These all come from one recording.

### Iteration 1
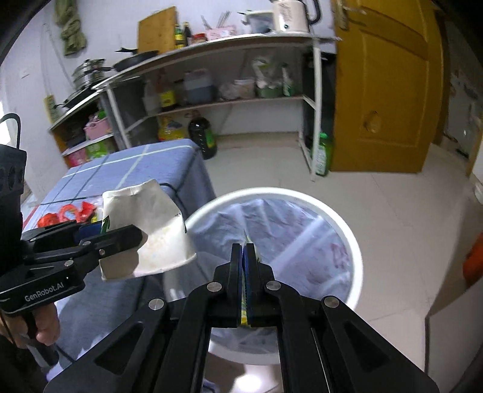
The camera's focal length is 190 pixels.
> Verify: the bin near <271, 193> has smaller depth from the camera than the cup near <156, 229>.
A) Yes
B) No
B
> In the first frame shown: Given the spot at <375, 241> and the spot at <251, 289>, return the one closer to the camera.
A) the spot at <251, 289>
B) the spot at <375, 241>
A
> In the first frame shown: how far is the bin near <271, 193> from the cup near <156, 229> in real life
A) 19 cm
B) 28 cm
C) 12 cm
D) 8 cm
A

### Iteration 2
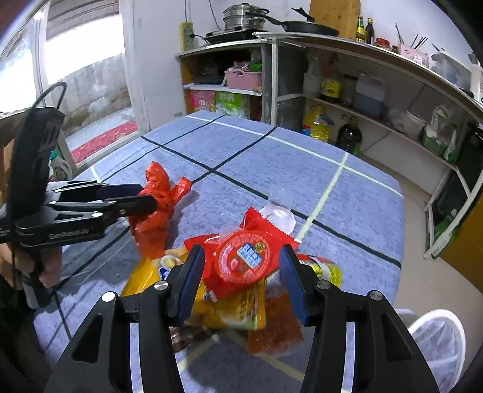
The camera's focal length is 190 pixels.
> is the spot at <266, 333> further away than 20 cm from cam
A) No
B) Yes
A

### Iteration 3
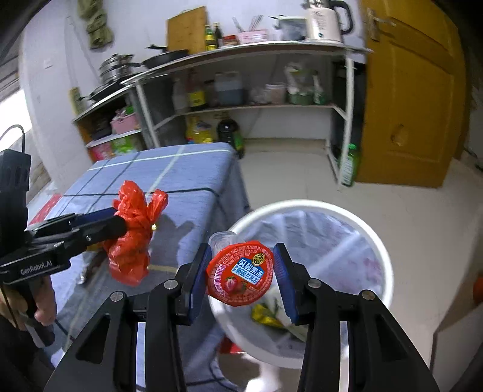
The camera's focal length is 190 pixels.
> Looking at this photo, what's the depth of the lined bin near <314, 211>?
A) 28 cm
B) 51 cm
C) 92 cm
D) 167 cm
A
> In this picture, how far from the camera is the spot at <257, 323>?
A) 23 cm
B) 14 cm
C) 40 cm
A
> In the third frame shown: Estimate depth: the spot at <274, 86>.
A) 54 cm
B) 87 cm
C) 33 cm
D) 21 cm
B
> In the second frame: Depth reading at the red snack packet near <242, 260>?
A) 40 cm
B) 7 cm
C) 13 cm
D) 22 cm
C

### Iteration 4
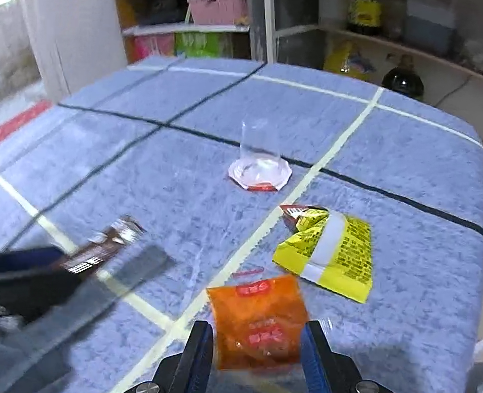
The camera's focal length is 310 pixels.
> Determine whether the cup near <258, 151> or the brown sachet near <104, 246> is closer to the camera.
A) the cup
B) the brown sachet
B
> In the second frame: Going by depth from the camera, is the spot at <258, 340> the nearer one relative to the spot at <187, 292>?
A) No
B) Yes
A
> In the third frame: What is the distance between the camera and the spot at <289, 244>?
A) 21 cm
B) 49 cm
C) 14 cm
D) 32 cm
D
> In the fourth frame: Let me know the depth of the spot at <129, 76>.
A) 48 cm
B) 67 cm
A
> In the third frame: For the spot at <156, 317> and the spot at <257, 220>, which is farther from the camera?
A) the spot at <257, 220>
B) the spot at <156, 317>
A
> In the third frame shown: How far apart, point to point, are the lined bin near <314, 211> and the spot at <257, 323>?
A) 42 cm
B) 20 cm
B
